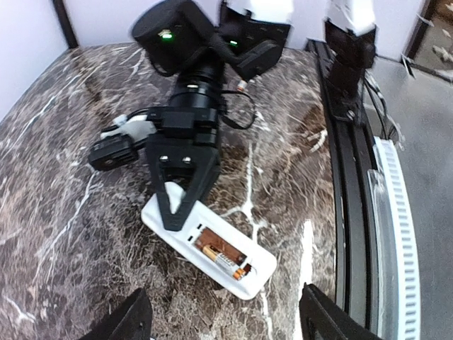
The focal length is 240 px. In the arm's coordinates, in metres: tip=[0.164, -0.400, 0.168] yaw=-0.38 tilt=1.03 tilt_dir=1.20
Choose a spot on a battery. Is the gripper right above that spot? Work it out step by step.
Battery: at (222, 261)
Spot straight below the gripper: (226, 312)
Offset right in the image ≈ -0.003 m
Offset up in the image ≈ 0.042 m
Image right, in the arm's axes = (cos(yaw), sin(yaw)) = (cos(-0.38), sin(-0.38)) = (0.929, -0.371)
Image up, in the arm's axes = (-sin(yaw), cos(yaw)) = (0.371, 0.929)
Move = offset right · image right + offset up · image up = -0.003 · (0.929, -0.371) + 0.042 · (0.371, 0.929) = (0.013, 0.040) m
New position = tip + move = (0.164, -0.400) + (0.013, 0.040) = (0.177, -0.360) m
Length of the move = √(0.013² + 0.040²) = 0.042 m
Lined up (within 0.02 m)? 0.042 ≥ 0.02, so no
